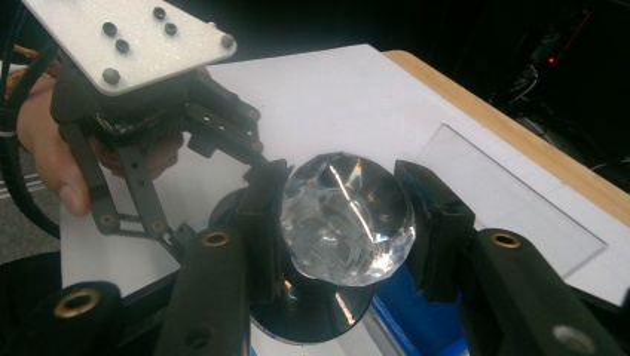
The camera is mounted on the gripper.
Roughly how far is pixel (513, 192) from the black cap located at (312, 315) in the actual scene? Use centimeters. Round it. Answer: ~20cm
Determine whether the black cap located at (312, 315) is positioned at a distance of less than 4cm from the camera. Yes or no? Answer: no
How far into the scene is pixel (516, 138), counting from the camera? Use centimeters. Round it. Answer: ~47cm
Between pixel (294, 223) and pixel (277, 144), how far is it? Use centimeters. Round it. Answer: ~29cm
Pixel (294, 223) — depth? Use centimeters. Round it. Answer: ~9cm
